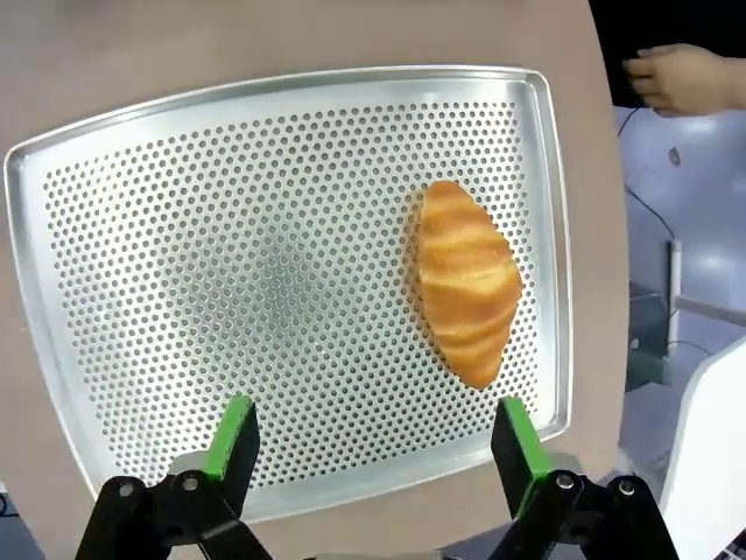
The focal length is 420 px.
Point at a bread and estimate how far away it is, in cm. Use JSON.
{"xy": [466, 280], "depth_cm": 24.9}
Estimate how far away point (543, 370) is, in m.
0.331
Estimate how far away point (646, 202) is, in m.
1.422
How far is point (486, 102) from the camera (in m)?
0.282
